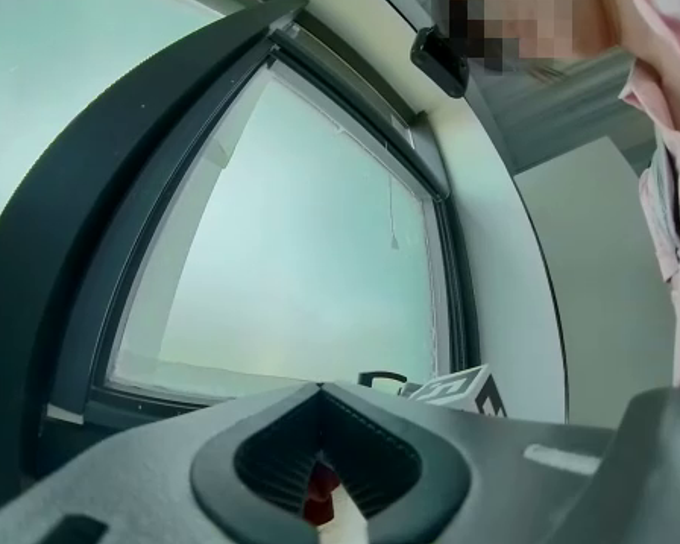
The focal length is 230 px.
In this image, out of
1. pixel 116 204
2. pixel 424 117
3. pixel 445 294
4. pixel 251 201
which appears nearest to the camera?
pixel 116 204

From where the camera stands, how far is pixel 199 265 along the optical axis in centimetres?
28.2

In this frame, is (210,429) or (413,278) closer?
(210,429)

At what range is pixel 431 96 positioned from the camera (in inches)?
43.94

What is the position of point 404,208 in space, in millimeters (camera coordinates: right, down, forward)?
(230, -222, 794)

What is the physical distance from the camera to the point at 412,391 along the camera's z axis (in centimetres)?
19.5

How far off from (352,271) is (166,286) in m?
0.362

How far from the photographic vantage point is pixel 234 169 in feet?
1.171

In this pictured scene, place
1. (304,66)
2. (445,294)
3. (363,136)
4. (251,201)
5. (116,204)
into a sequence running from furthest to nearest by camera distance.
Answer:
(445,294)
(363,136)
(304,66)
(251,201)
(116,204)

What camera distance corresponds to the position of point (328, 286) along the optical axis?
0.441 metres

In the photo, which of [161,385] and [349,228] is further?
[349,228]

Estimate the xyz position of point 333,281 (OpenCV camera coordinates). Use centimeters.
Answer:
(-1.3, 2.0, 45.4)

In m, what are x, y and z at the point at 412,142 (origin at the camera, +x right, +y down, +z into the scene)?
(0.413, -0.720, 1.174)

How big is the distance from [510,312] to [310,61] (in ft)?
3.026

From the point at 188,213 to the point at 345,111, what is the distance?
539mm

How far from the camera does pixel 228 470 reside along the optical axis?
0.044m

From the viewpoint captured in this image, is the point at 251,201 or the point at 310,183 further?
the point at 310,183

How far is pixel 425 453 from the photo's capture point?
0.181 feet

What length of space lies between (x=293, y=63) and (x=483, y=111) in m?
1.460

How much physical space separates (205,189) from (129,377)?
0.284 meters

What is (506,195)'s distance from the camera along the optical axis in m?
0.768

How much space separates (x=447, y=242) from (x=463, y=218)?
158mm

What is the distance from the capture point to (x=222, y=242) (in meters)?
0.313
